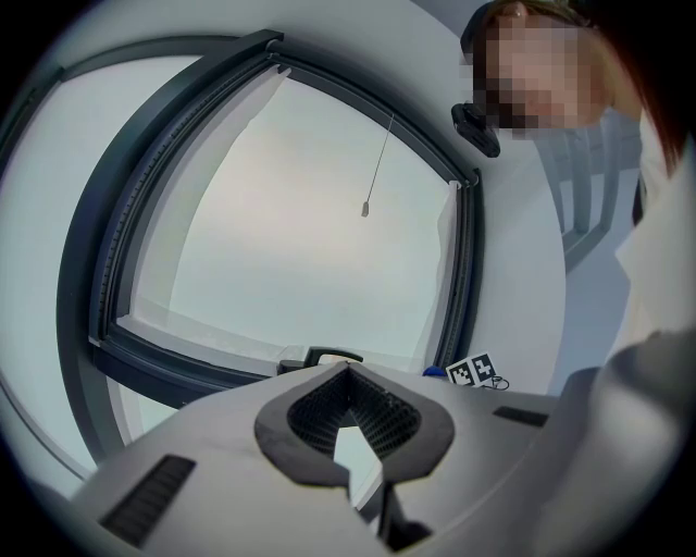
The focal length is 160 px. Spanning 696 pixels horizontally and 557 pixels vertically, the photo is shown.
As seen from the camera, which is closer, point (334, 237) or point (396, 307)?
point (334, 237)

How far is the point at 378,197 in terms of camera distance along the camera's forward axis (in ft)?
1.29

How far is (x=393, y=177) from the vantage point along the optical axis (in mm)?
416

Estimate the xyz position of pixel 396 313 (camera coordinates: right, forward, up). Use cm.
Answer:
(12.9, 41.6, -8.9)

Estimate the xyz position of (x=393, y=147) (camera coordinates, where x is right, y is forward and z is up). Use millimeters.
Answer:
(143, 420, 413)

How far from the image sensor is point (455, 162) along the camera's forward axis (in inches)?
17.28

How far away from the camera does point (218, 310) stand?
25.4 cm

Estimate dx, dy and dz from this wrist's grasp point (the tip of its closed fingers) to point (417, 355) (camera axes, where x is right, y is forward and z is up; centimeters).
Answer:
(20.5, 34.3, -17.7)

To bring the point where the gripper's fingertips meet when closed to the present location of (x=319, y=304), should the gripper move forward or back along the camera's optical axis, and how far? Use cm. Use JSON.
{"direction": "forward", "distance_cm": 22.3}

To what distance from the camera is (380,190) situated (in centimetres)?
39.6

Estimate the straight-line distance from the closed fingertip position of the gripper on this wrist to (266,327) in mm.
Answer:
246

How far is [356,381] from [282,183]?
0.36m

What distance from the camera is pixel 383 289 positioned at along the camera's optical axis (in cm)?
39.7

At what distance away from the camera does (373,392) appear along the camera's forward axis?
0.08 metres

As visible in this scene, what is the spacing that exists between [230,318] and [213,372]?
0.10 metres

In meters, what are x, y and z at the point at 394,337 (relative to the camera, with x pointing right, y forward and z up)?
(0.125, 0.414, -0.155)

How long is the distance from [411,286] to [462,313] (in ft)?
0.62

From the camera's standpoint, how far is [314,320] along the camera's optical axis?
329 mm

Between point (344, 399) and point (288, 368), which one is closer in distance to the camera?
point (344, 399)

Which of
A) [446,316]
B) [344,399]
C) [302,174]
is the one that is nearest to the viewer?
[344,399]

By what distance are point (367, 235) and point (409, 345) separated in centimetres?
32.8

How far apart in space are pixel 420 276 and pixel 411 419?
0.44m

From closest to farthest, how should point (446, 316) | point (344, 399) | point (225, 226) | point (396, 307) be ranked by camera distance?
point (344, 399), point (225, 226), point (396, 307), point (446, 316)

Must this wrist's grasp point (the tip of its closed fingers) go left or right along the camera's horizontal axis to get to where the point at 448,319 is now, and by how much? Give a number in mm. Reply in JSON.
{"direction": "right", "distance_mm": 303}

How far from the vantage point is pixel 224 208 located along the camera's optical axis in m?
0.26

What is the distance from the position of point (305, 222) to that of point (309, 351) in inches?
10.23

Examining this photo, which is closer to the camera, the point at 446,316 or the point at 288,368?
the point at 288,368
